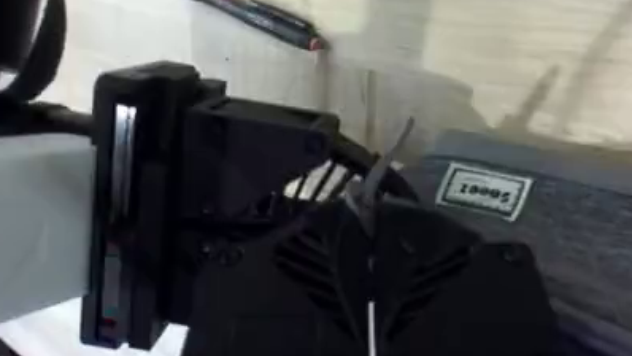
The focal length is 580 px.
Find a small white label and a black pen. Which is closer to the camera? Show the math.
Small white label: at (488, 191), depth ≈ 23.7 cm
Black pen: at (258, 15), depth ≈ 33.9 cm
Depths: 23.7 < 33.9
Closer to the camera: small white label
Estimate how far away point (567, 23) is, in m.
0.252
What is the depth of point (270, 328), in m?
0.125
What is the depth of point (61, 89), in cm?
48.9
